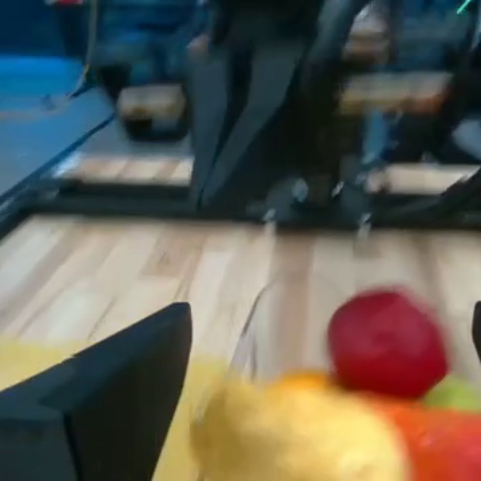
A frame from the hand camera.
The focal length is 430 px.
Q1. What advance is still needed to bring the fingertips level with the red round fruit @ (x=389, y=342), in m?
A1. 0.086

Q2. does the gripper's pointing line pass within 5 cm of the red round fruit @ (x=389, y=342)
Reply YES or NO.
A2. NO

